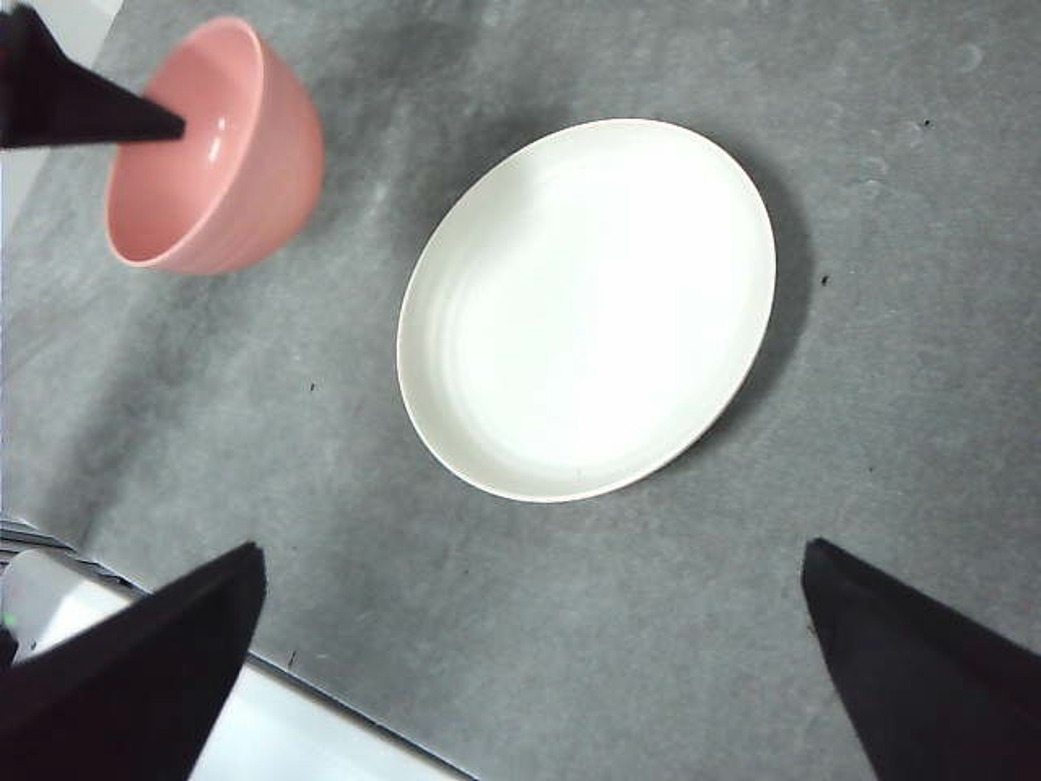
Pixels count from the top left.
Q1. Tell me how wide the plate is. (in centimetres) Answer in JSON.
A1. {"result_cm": 19.7}

